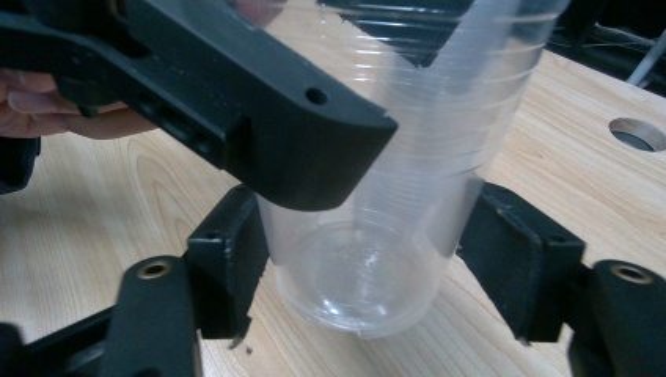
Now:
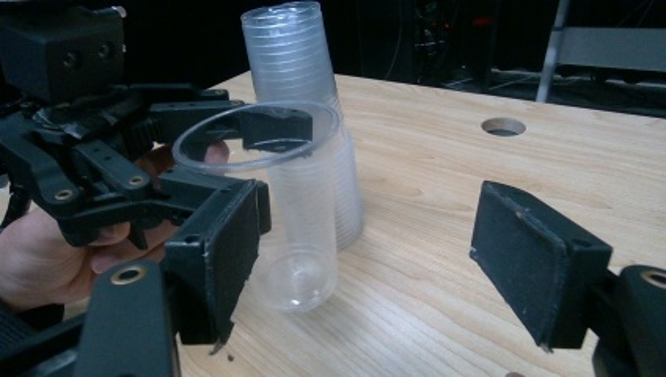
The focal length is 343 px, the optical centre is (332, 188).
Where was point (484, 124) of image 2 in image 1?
[612, 123]
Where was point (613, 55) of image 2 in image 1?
out of view
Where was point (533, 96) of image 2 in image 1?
[629, 67]
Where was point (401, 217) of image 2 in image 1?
hidden
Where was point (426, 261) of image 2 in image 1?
hidden
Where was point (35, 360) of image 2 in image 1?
on the gripper
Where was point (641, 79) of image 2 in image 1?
out of view
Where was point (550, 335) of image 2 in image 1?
on the gripper
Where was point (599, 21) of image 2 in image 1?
out of view
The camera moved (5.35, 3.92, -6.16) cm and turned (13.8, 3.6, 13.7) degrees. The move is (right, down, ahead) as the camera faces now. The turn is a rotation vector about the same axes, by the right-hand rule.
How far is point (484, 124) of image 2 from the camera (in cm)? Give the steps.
In image 1: (612, 123)
Lens distortion: small
With the camera's turn undone = (612, 123) rotated by (-13.8, -3.6, -13.7) degrees = (557, 150)
Shift in x = 557 − 484 = 73 px
Pixels from centre = 557 − 332 = 225 px
Depth = (focal length × move right − pixels from centre × move ahead) ÷ shift = (343 × 5.35 − 225 × (-6.16)) ÷ 73 = (1835.05 − (-1386)) ÷ 73 = 3221.05 ÷ 73 = 44.1 cm
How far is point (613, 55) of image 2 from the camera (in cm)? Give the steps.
In image 1: out of view, so can't triangulate
Depth by eye ≈ 133.8 cm
